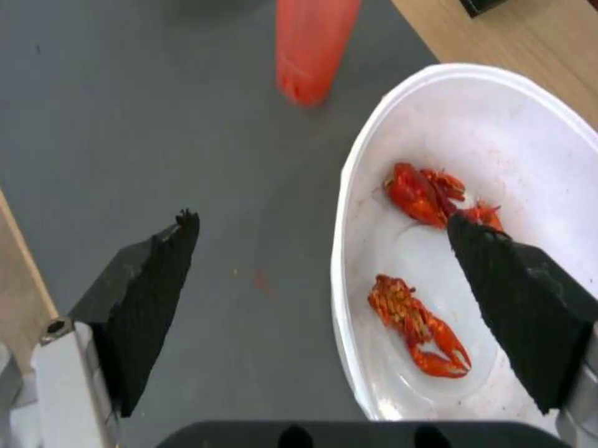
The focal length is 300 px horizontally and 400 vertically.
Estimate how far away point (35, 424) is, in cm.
6.1
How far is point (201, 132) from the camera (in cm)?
26.7
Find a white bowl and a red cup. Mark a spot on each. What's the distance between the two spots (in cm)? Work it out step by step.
White bowl: pixel (474, 122), depth ≈ 24.8 cm
Red cup: pixel (314, 28), depth ≈ 22.5 cm
Difference in the image plane ≈ 14.1 cm
Depth difference = 24.8 - 22.5 = 2.3 cm
Total distance = √(difference in the image plane² + depth difference²) = √(14.1² + 2.3²) = 14.3 cm
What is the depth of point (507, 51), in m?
0.372
